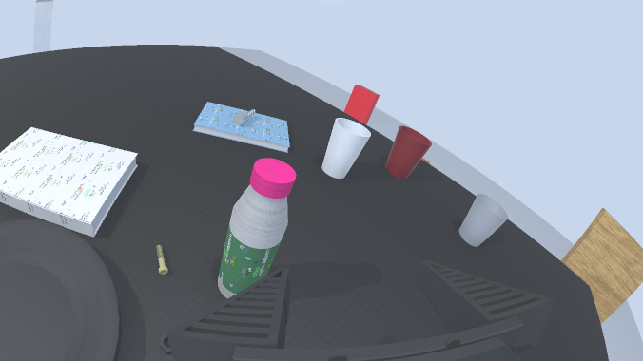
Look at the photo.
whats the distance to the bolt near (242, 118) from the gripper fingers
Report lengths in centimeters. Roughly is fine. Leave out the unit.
44
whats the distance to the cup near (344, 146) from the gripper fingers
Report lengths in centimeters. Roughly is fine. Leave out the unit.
35
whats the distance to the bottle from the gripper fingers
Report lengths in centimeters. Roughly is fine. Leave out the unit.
9
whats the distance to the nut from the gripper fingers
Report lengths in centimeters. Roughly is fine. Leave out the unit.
17
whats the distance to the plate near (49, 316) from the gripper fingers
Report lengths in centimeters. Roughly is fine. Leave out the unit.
25
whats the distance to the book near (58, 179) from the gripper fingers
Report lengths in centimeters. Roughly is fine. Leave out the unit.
34
